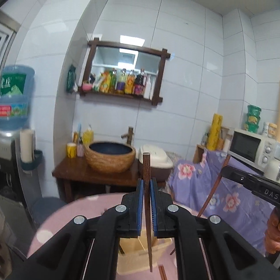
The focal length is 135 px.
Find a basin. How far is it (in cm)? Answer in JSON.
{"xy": [110, 156], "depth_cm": 81.3}
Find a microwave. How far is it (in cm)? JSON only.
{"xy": [252, 145], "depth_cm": 80.4}
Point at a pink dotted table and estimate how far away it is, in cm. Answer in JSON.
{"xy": [63, 218], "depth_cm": 41.5}
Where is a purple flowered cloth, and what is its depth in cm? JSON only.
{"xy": [234, 194], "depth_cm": 77.4}
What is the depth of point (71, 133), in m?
1.08
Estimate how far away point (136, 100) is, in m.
1.16
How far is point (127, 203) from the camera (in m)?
0.08
